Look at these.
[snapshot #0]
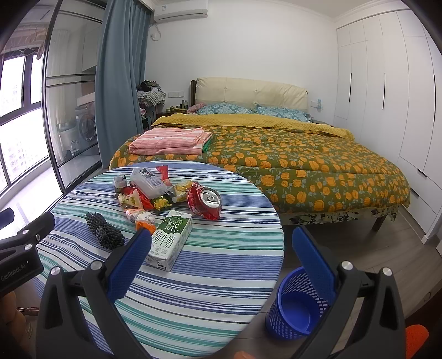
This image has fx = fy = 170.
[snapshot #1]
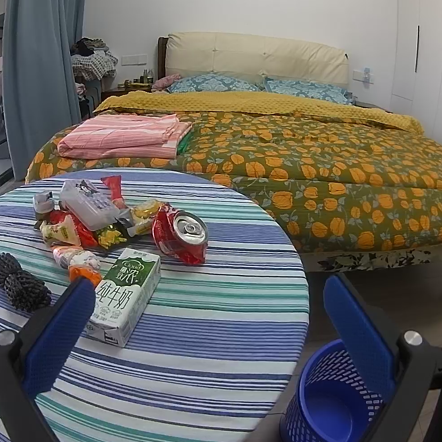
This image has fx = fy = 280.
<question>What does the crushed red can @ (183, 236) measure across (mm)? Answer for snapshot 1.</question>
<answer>Best guess: 83mm.</answer>
